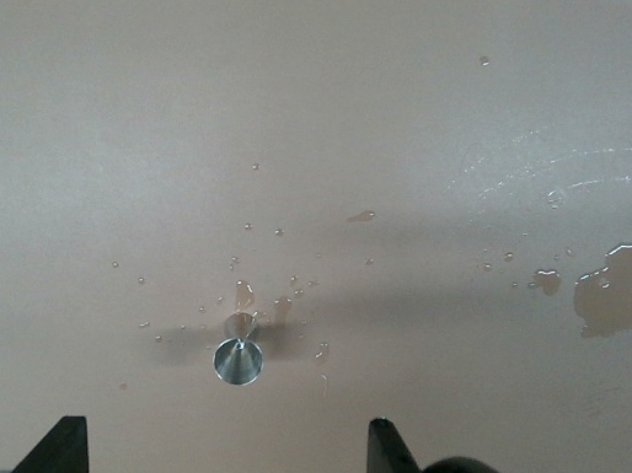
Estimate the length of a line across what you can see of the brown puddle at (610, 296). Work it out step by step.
True size ≈ 10.1 cm
Edges: (610, 252), (610, 334)
Apparent size = 334 - 252 = 82 px
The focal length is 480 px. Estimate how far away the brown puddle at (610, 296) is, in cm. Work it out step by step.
Distance from the camera = focal length * true size / apparent size = 480 * 10.1 / 82 = 59.1 cm
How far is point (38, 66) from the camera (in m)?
0.53
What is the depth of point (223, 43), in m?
0.53
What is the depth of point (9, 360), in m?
0.58
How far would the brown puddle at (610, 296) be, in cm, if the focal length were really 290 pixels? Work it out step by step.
Distance from the camera = focal length * true size / apparent size = 290 * 10.1 / 82 = 35.7 cm
